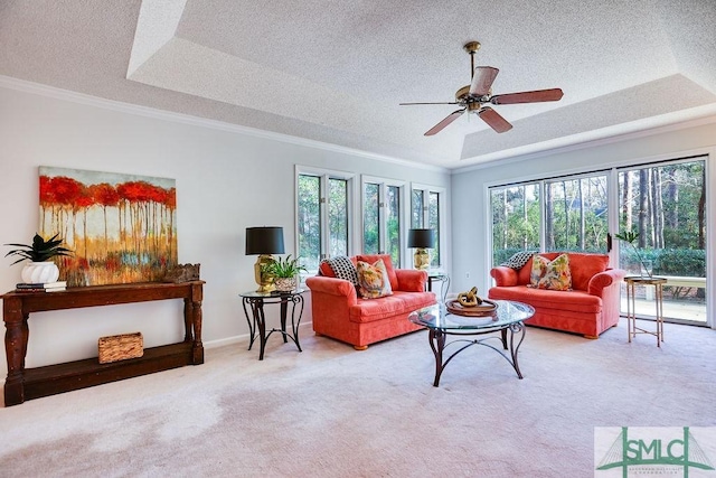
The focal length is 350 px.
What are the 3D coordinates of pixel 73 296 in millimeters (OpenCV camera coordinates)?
(-2271, 455, 2828)

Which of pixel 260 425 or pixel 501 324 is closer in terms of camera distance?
pixel 260 425

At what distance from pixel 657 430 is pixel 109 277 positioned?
4.30 meters

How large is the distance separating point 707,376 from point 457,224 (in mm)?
4391

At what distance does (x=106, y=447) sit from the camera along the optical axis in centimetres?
205

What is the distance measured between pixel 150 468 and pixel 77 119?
9.94ft

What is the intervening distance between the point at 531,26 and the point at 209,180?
3349mm

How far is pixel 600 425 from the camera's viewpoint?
2.15 metres

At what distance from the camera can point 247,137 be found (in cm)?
426

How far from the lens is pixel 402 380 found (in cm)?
292

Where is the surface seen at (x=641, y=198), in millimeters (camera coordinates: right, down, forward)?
(3827, -543, 4785)

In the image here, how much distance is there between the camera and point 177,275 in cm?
342

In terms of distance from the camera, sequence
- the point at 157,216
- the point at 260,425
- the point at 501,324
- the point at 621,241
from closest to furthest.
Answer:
the point at 260,425
the point at 501,324
the point at 157,216
the point at 621,241

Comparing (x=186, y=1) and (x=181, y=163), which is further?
(x=181, y=163)

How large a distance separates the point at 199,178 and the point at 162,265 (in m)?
1.01

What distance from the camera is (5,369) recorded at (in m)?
2.91

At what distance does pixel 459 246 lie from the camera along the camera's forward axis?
6875 millimetres

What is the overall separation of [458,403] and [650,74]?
11.8 ft

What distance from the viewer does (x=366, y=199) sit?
5.64m

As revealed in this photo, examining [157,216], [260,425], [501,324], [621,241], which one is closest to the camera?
[260,425]

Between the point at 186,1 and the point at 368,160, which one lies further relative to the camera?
the point at 368,160

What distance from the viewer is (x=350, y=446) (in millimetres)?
2016

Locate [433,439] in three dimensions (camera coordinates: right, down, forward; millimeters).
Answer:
(439, 1164, 2061)
